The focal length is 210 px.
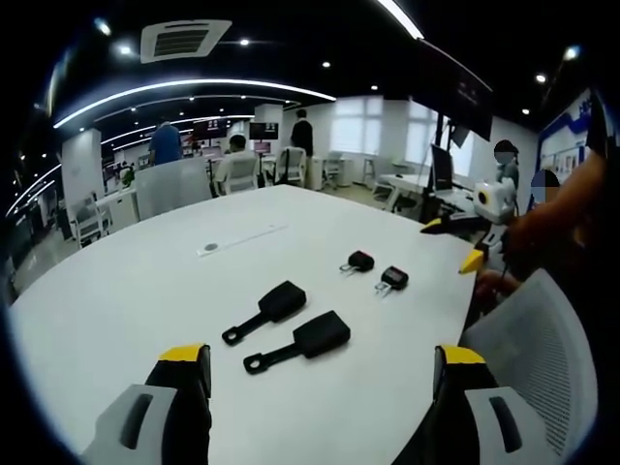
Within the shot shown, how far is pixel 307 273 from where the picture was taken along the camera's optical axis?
436 mm

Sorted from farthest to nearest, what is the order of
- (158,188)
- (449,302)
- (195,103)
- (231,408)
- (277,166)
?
(195,103), (277,166), (158,188), (449,302), (231,408)

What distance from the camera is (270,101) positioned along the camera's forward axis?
195.30 inches

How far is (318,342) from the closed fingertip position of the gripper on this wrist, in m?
0.156

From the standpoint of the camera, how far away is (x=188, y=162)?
0.894 meters

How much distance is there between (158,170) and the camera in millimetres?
790

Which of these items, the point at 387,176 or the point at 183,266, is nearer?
the point at 183,266

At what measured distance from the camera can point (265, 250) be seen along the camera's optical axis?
0.516 meters

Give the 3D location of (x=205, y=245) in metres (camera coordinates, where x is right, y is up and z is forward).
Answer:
(-0.325, 0.007, 0.525)

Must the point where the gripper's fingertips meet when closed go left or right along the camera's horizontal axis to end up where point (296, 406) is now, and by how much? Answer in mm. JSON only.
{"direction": "left", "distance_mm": 30}

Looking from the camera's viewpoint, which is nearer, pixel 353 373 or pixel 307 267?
pixel 353 373

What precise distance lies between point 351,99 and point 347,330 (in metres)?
5.355

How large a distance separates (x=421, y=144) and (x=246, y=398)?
14.556 ft

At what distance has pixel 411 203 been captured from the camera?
228.2 cm

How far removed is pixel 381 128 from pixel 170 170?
4310mm

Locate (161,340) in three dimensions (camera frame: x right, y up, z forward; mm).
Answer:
(-261, -153, 238)

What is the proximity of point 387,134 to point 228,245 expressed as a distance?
4421 mm

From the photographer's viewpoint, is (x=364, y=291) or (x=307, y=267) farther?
(x=307, y=267)

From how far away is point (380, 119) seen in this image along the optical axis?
147.89 inches

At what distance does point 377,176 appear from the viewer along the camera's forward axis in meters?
2.299

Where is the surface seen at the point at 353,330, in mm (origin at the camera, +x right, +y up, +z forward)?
(54, -131, 304)

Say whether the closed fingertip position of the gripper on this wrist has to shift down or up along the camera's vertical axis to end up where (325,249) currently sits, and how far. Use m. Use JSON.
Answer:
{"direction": "up", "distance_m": 0.055}

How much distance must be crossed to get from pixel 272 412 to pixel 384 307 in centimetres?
25.8

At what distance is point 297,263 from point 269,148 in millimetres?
3724

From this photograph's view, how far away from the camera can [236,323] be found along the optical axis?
0.302m

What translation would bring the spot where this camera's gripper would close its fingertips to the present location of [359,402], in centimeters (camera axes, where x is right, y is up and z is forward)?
(4.6, -13.1, 8.1)

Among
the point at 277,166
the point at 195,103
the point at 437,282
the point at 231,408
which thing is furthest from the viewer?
the point at 195,103
